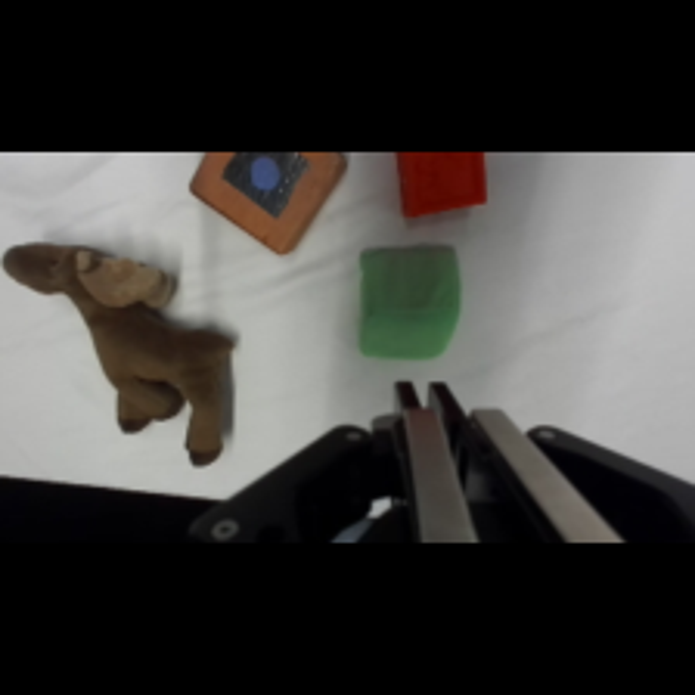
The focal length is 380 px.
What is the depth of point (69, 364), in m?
0.38
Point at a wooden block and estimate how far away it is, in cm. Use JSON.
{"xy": [274, 197], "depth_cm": 28.9}
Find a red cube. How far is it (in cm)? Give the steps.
Pixel: (429, 181)
Endpoints: (401, 184), (485, 184)
Size in pixels = 485 - 401 = 84 px
Real size ≈ 5.9 cm
Depth = focal length · real size / size in pixels = 380 · 5.9 / 84 = 26.7 cm
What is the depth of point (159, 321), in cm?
33.4
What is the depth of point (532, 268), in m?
0.34
